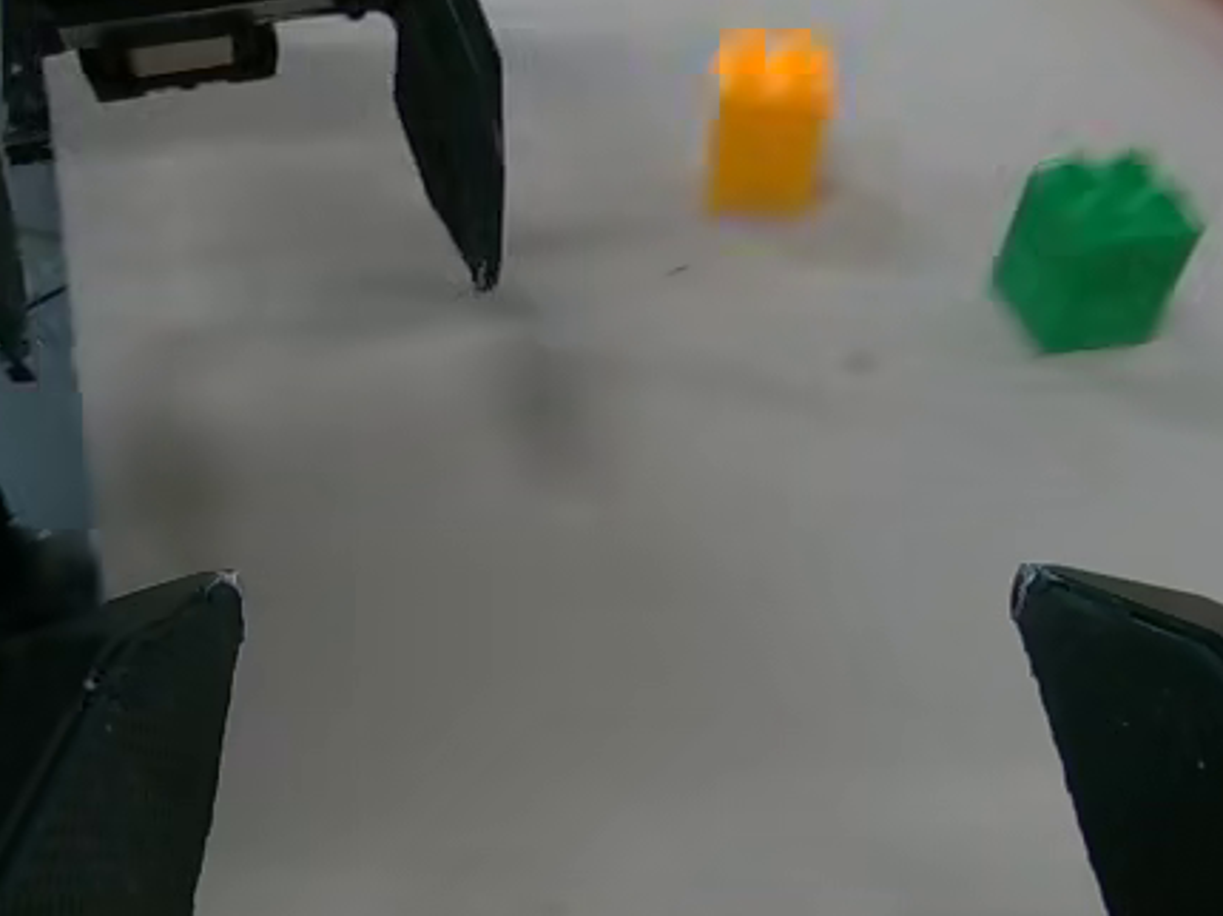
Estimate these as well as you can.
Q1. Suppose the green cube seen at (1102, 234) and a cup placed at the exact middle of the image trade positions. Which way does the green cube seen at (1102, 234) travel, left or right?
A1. left

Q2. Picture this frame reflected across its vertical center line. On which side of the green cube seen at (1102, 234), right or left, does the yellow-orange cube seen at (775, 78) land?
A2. right

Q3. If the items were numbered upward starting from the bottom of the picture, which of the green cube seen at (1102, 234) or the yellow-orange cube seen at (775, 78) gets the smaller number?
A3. the green cube

